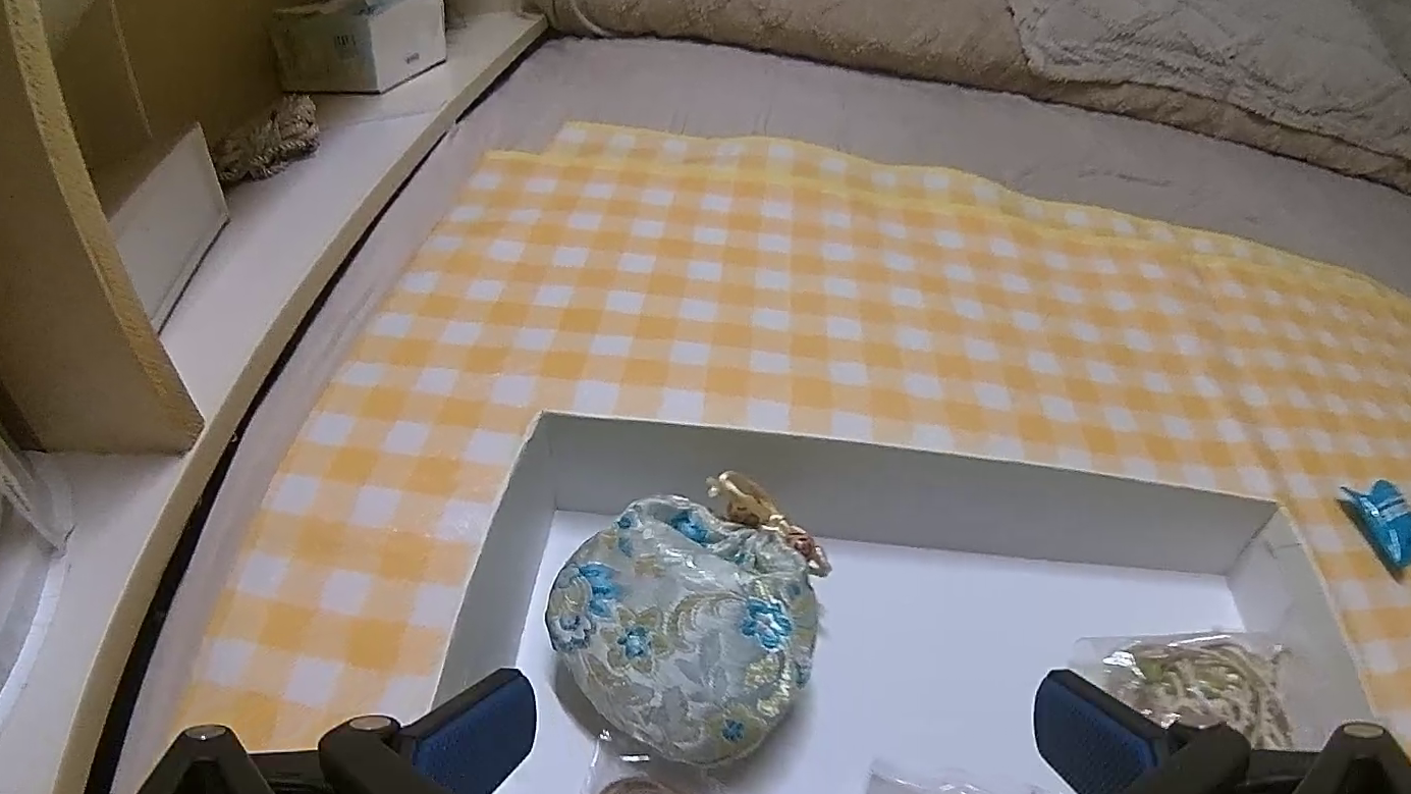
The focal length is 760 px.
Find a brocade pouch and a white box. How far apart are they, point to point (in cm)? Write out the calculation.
Brocade pouch: pixel (684, 632), depth: about 21.3 cm
White box: pixel (888, 468), depth: about 27.6 cm
Difference across the image: about 8.3 cm
Depth difference = 27.6 - 21.3 = 6.3 cm
Distance = sqrt(difference across the image^2 + depth difference^2) = sqrt(8.3^2 + 6.3^2) = 10.4 cm
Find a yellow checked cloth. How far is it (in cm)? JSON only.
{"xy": [888, 306], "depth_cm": 41.9}
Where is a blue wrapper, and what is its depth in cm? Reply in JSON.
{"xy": [1389, 523], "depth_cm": 33.4}
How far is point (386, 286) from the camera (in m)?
0.37
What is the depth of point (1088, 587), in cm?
30.0
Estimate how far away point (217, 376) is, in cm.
28.2
